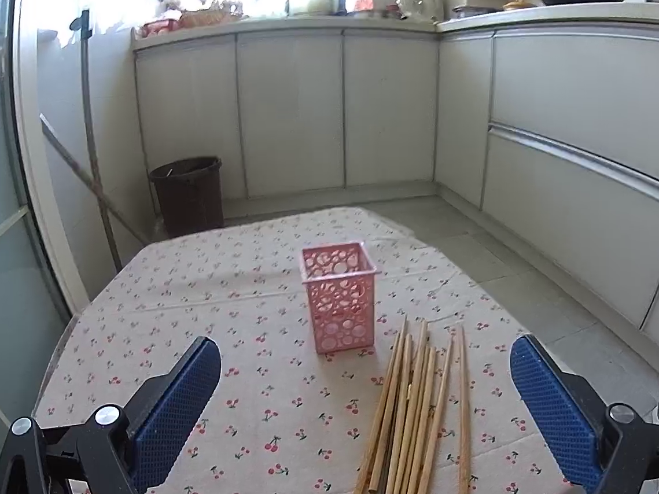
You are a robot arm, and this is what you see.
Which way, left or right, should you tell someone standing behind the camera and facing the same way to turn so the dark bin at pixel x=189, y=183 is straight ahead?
left

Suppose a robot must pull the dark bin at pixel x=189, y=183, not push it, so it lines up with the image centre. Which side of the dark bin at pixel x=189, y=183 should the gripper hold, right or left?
right

